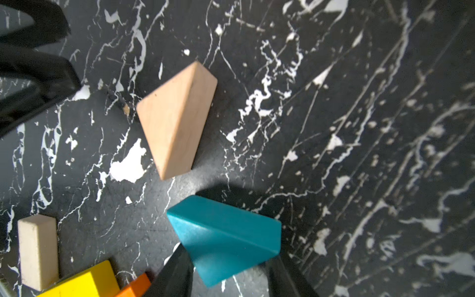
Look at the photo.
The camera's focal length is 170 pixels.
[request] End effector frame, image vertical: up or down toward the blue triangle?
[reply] up
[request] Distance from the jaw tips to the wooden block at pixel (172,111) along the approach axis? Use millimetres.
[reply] 19 mm
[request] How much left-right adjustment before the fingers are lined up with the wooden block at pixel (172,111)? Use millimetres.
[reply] left: 30 mm
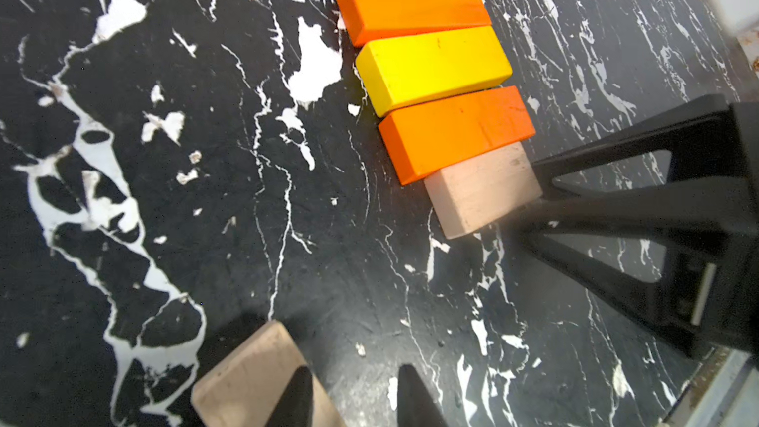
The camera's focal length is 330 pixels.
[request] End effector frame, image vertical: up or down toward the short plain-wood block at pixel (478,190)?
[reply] up
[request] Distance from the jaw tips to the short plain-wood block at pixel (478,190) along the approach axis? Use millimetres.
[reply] 75 mm
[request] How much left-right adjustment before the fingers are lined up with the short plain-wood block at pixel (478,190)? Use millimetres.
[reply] right: 56 mm
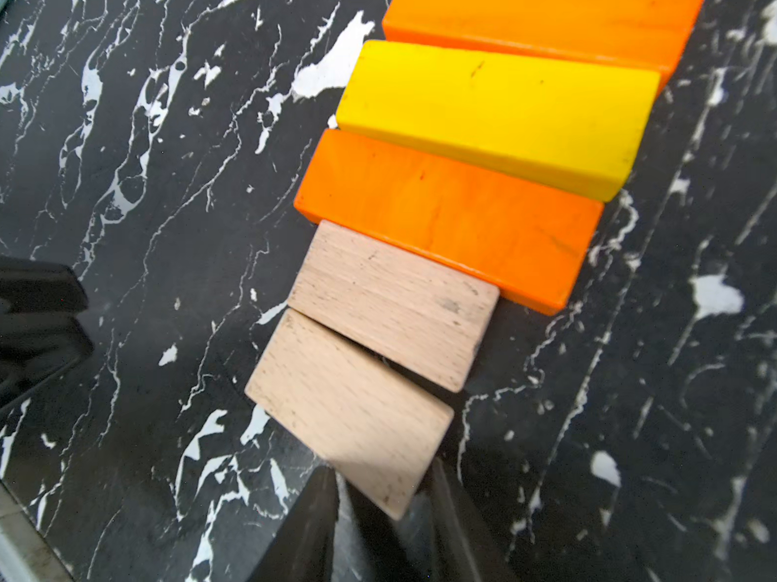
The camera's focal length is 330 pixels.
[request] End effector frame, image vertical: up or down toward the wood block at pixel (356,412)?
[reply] up
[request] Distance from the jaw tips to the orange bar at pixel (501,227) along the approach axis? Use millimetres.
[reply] 28 mm
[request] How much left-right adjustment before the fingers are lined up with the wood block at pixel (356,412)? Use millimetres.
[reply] left: 8 mm
